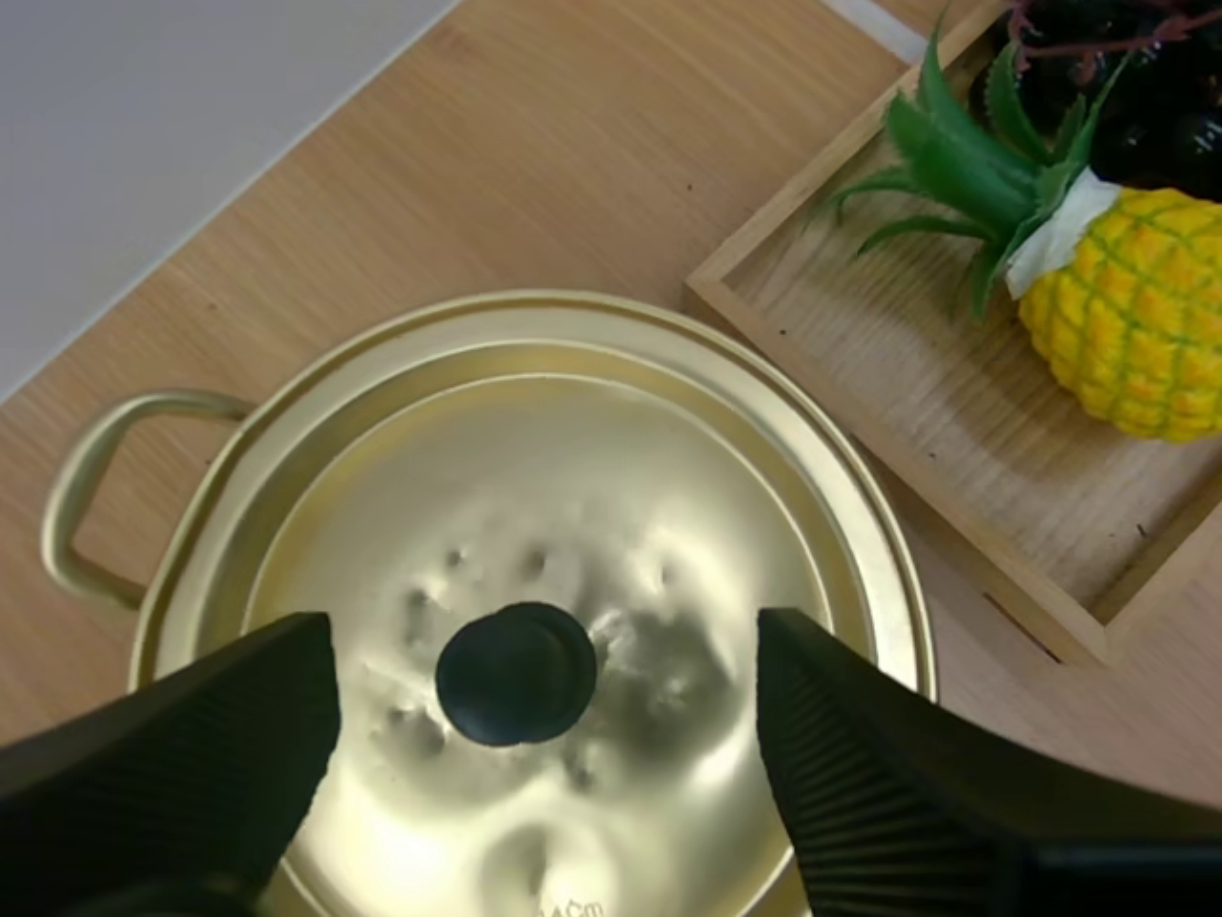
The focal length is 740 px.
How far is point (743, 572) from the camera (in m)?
0.156
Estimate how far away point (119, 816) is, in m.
0.069
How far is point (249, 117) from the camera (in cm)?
27.2
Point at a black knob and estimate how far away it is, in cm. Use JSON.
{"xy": [514, 671], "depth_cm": 12.9}
